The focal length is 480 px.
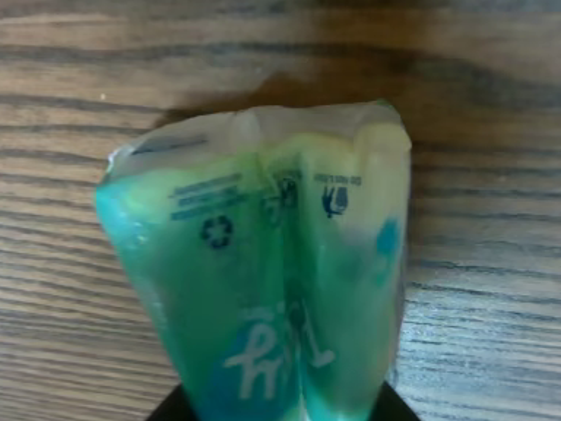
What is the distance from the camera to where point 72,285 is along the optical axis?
0.396ft

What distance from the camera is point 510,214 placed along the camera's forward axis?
0.295 feet

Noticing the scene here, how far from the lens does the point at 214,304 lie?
72mm

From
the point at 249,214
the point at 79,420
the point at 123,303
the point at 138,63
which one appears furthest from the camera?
the point at 79,420

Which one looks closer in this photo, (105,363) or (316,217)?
(316,217)

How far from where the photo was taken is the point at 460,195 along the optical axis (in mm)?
90

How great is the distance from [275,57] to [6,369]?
0.12 metres

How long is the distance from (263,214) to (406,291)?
4.3 cm

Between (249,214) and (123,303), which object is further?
(123,303)

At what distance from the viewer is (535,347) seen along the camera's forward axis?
10.0 cm

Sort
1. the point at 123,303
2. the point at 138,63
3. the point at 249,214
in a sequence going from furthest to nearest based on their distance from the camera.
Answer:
1. the point at 123,303
2. the point at 138,63
3. the point at 249,214

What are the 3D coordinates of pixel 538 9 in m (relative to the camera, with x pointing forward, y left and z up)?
(0.076, -0.041, 0.032)

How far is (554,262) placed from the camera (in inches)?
3.61

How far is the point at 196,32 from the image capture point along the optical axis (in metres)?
0.09

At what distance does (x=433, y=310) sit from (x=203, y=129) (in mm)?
62

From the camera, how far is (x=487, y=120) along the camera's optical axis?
84 millimetres

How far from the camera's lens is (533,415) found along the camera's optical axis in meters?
0.11

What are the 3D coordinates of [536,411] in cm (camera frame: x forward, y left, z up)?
(10.7, -6.0, -4.7)

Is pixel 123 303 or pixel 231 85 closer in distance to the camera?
pixel 231 85

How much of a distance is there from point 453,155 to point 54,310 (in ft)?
0.35

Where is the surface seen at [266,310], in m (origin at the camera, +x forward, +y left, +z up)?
(0.075, 0.002, -0.016)

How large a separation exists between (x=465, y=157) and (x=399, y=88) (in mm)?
18
